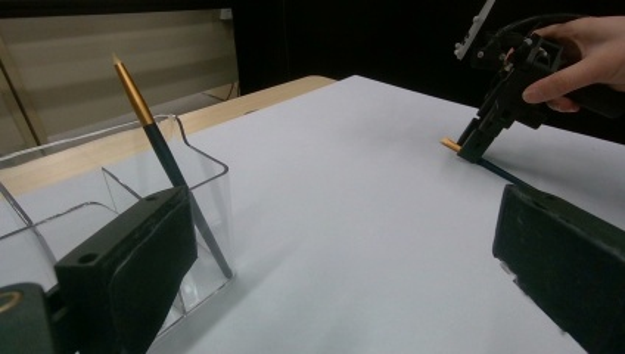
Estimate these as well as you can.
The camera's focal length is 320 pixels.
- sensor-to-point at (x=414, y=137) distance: 42.6 centimeters.
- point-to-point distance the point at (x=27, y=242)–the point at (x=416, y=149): 37.1 centimeters.
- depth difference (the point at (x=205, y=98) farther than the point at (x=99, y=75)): 53.1 centimeters.
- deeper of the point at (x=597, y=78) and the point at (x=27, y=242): The point at (x=597, y=78).
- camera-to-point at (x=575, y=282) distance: 6.5 centimeters.
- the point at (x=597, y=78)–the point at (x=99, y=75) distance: 154.6 centimeters.
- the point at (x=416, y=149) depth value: 39.7 centimeters.
